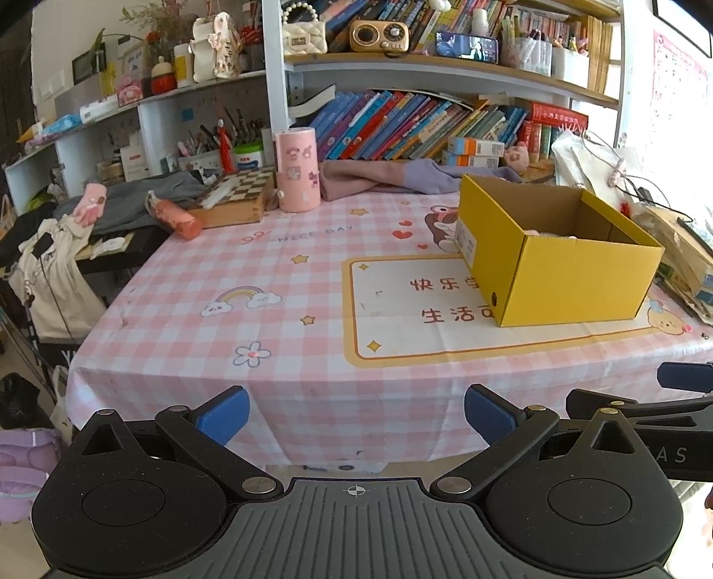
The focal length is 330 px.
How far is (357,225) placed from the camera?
22.78 inches

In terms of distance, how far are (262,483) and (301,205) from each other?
2.049 ft

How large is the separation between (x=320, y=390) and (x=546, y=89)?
3.300 feet

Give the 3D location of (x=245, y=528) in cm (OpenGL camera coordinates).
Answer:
(-2.0, -3.9, -4.7)

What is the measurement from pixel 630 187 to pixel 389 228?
1.970 ft

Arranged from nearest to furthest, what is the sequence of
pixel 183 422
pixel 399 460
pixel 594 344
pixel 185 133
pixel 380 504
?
pixel 380 504, pixel 183 422, pixel 594 344, pixel 399 460, pixel 185 133

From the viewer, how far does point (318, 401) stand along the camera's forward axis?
321mm

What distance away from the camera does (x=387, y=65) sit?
2.235ft

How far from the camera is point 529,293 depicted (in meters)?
0.329

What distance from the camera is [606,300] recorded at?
1.107ft

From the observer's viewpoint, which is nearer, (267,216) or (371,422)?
(371,422)

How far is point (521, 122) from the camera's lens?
2.444ft

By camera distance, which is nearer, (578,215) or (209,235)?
(578,215)

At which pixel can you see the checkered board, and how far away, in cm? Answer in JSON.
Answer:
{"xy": [236, 196], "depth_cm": 60.5}

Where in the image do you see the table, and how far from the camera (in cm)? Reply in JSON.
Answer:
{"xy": [311, 382], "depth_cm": 31.0}

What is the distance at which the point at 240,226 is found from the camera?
59.5 centimetres

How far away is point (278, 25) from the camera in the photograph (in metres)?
0.525

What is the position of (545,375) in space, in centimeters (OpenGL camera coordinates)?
(20.0, -7.3, -31.2)

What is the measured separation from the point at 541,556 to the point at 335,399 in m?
0.292
